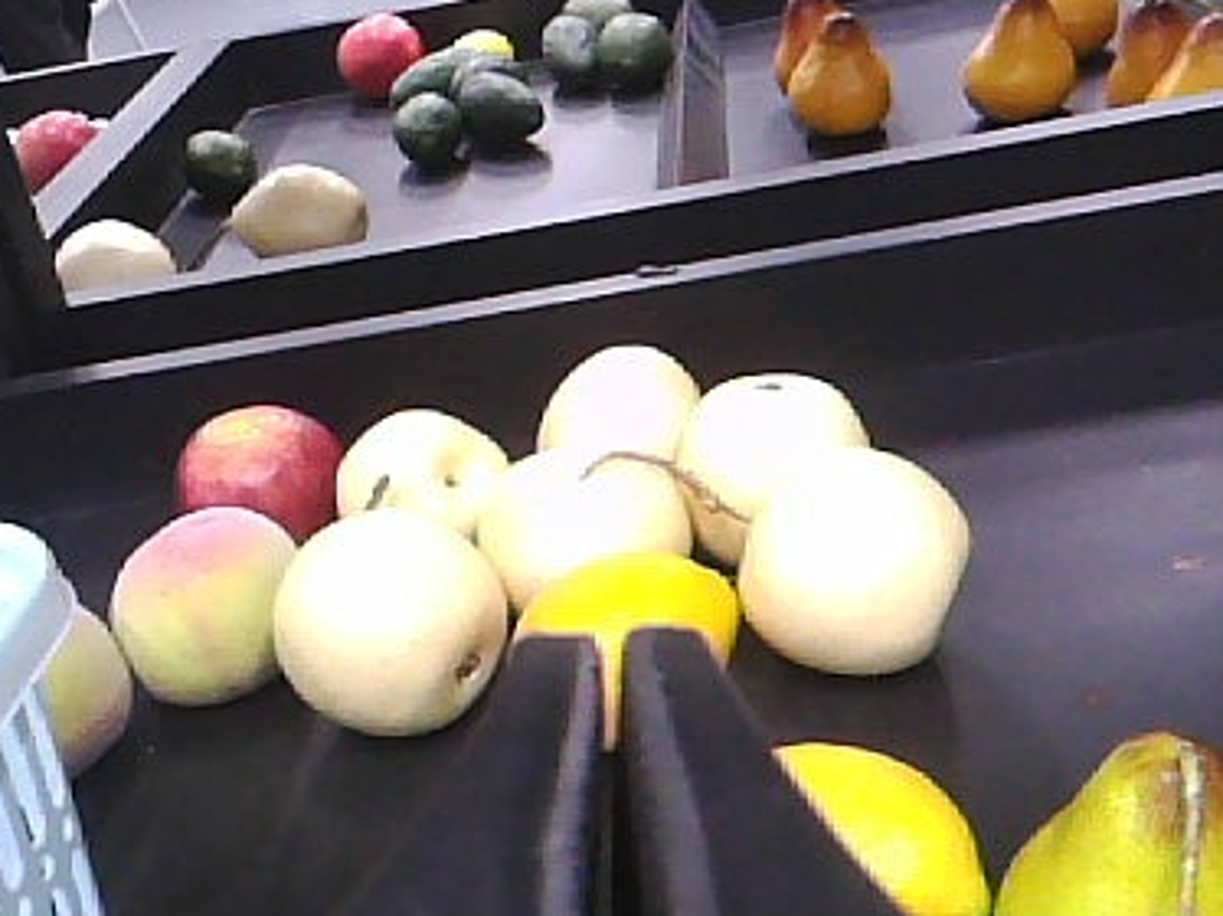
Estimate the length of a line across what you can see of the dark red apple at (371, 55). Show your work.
Physical size ≈ 8.0 cm
Opposite edges: (346, 81), (406, 21)
Size in pixels = √((406 - 346)² + (81 - 21)²) = 85 px
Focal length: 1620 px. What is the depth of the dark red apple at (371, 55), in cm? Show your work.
Depth = focal length × physical size / size in pixels = 1620 × 8.0 / 85 = 152.5 cm
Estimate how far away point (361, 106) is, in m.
1.517
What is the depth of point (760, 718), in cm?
57.9
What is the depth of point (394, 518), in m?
0.613
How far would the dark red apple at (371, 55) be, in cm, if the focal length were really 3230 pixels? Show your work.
Depth = focal length × physical size / size in pixels = 3230 × 8.0 / 85 = 304.0 cm
